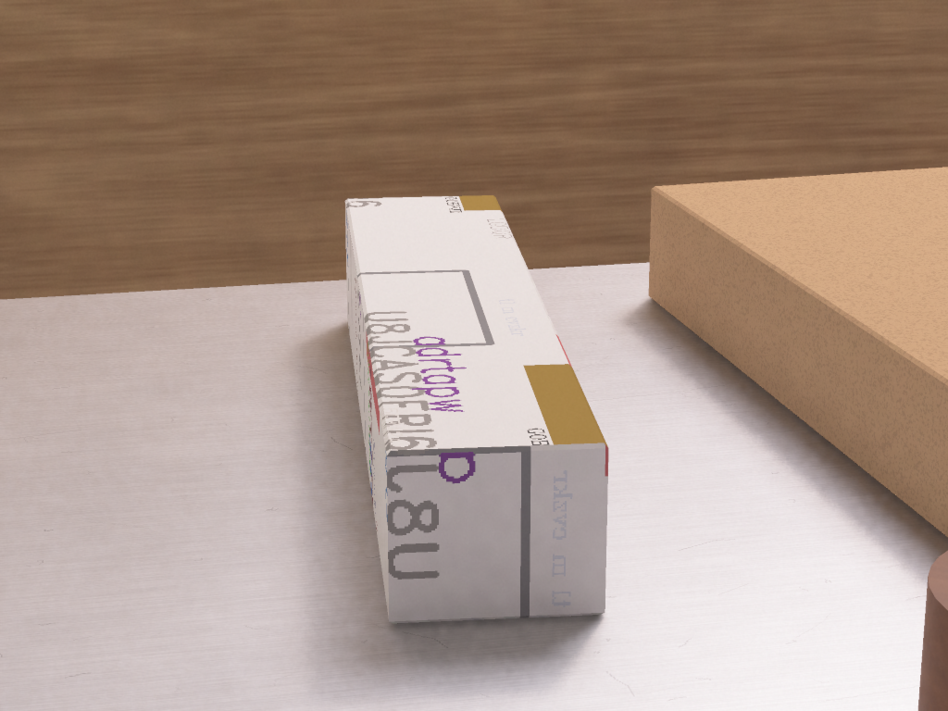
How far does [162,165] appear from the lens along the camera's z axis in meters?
0.861

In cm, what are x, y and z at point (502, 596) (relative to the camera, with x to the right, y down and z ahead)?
(0.5, 4.7, 40.2)

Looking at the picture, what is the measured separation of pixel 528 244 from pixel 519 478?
0.515m

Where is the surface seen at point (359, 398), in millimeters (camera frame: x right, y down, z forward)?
(-28, 11, 516)

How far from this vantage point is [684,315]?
0.583m

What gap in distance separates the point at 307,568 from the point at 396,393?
41mm

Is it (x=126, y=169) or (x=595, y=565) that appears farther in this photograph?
(x=126, y=169)

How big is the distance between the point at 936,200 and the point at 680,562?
0.646 ft

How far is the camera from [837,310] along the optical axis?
0.486 metres

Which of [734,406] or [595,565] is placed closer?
[595,565]

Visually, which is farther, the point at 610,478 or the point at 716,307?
the point at 716,307

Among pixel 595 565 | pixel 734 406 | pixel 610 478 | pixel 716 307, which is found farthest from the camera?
pixel 716 307

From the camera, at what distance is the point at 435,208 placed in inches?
22.33

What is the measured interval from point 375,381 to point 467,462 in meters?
0.045

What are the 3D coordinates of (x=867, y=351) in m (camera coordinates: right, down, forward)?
(0.089, -0.001, 0.471)

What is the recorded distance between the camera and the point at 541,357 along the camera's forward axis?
1.457 ft

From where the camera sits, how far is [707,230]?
0.561 meters

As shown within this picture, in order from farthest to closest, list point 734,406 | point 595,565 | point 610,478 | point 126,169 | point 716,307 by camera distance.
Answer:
1. point 126,169
2. point 716,307
3. point 734,406
4. point 610,478
5. point 595,565

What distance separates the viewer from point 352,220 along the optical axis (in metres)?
0.555

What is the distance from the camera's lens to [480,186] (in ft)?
2.926

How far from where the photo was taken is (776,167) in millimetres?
917

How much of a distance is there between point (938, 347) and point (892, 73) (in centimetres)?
48.1

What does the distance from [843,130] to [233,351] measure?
43.3 centimetres
